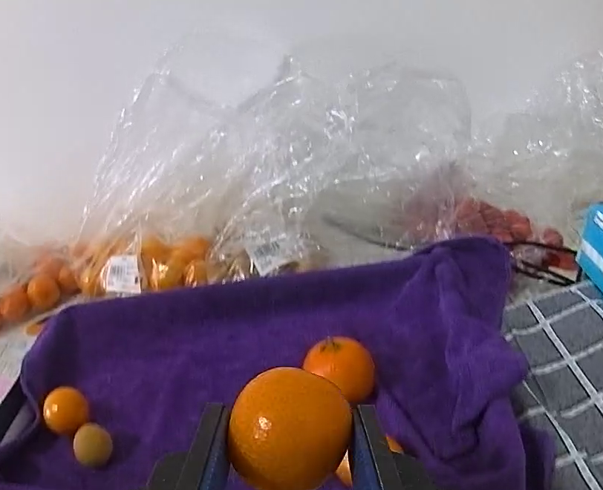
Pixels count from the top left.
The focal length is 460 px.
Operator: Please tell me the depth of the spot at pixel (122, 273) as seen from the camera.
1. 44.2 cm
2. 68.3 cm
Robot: 1.
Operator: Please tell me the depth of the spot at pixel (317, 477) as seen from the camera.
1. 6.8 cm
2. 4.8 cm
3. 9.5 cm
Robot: 3.
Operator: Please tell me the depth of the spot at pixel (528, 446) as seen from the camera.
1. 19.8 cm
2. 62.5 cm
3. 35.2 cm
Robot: 1.
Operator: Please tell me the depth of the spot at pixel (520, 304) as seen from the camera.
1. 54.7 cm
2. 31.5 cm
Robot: 2.
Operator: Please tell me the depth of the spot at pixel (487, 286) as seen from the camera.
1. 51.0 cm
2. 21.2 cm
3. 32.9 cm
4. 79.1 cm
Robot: 3.
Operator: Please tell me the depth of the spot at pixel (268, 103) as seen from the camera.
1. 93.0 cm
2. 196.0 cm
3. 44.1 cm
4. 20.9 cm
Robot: 3.
